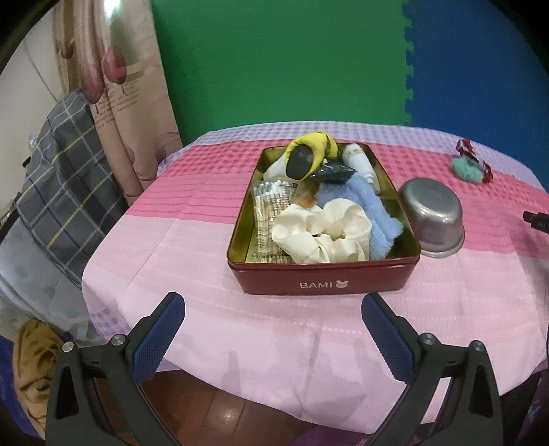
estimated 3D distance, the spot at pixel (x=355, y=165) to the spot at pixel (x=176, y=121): 69.0 centimetres
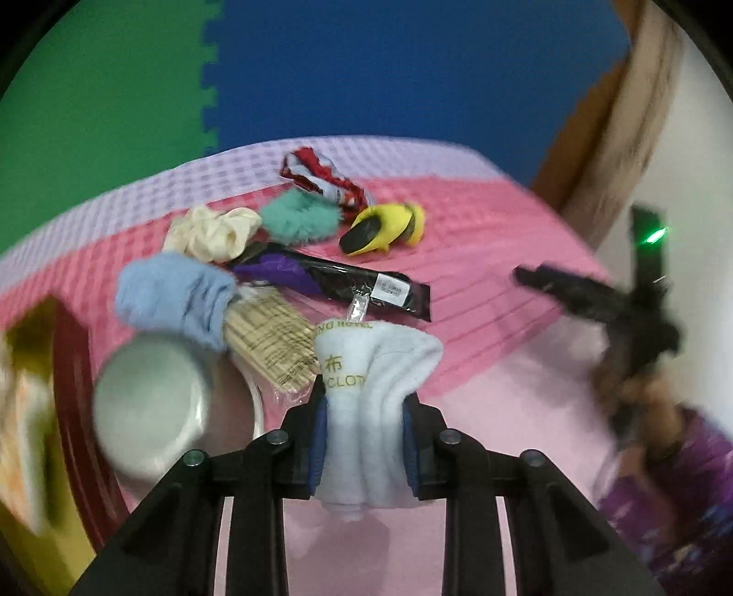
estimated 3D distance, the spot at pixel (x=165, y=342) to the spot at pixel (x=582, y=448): 32.8 centimetres
